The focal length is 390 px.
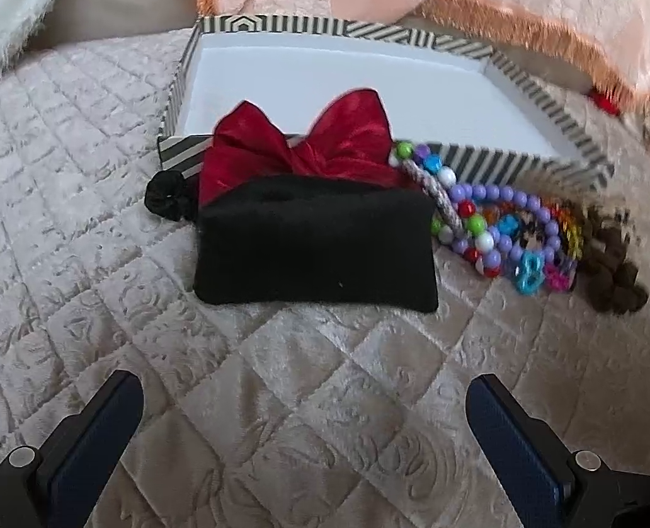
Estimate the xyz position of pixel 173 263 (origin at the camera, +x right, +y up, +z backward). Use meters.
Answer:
(-0.070, 0.000, -0.169)

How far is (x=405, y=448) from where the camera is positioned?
130 millimetres

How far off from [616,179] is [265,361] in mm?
383

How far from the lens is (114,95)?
270 mm

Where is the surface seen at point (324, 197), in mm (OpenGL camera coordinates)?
(0, 25, -146)

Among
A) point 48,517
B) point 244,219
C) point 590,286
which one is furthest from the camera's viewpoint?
point 590,286

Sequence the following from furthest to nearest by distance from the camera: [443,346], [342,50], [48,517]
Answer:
[342,50], [443,346], [48,517]

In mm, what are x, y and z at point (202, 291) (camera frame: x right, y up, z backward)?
(-47, -11, -145)

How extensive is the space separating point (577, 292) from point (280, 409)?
0.594 feet

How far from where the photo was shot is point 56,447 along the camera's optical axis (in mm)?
62

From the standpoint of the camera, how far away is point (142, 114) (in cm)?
25.2

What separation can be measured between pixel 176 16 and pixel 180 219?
1.296ft

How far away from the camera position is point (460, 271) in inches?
7.60

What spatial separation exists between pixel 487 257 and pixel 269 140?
113 mm

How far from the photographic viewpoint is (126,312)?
14.9 cm

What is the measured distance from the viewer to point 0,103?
0.258 meters

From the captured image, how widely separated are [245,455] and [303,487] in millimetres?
23

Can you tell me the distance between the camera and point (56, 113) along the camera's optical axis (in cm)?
25.2

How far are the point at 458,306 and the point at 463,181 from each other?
91 millimetres

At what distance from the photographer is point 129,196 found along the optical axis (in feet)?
0.641

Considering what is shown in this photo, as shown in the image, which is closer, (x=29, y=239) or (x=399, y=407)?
(x=399, y=407)

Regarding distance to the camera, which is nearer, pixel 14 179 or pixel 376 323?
pixel 376 323
